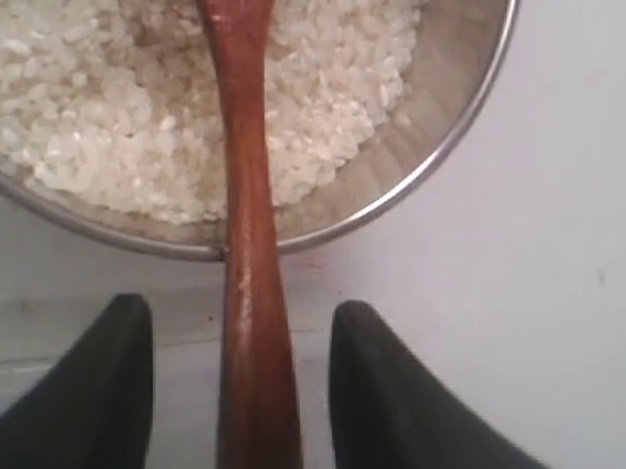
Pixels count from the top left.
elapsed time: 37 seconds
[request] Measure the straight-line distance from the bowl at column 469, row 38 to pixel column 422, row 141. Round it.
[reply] 0.03 m
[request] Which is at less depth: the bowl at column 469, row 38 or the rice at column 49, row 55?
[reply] the rice
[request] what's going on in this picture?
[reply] a gripper's two dark fingers are on either side of the handle of a brown wooden utensil that reaches into a metal bowl of rice on a pale surface.
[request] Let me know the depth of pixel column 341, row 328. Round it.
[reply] 0.11 m
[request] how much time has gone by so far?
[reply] 37 seconds have gone by.
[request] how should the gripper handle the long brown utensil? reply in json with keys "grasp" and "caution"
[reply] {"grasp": "close the fingers gently on both sides of the handle", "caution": "lift slowly so the grains don't spill"}
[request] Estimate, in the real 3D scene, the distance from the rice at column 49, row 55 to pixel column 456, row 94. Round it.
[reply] 0.09 m
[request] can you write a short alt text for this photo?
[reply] a brown wooden utensil rests across a metal bowl of white rice, with two dark gripper fingers at the bottom.
